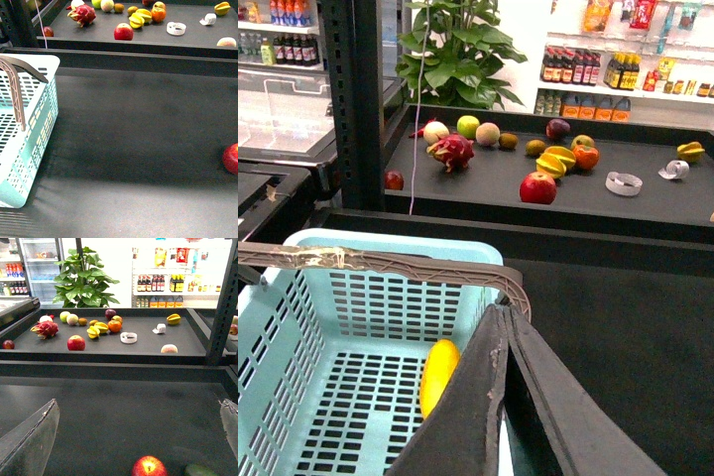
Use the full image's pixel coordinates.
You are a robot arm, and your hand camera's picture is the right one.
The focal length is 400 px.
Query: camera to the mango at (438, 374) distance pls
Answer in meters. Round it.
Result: Roughly 0.52 meters.
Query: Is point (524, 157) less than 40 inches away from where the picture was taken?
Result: No.
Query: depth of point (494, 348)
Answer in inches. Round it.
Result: The camera is 3 inches from point (494, 348).
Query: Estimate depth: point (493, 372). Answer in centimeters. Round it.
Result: The depth is 7 centimeters.
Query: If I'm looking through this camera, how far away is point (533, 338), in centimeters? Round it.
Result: 8 centimeters from the camera.
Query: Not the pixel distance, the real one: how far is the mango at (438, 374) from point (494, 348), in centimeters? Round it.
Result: Looks like 47 centimeters.
